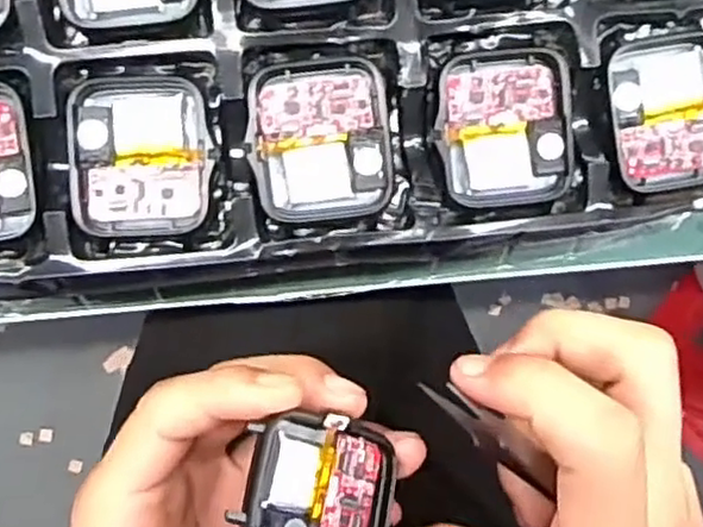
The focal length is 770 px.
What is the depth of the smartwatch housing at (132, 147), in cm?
20.7
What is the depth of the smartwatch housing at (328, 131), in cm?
20.7
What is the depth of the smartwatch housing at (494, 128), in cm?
21.5
